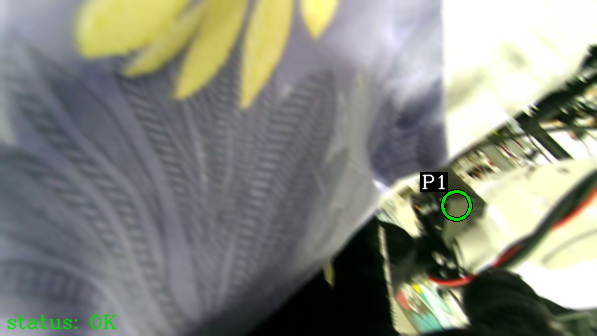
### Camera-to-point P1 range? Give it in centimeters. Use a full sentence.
From where the picture was taken, point P1 is about 17 cm away.

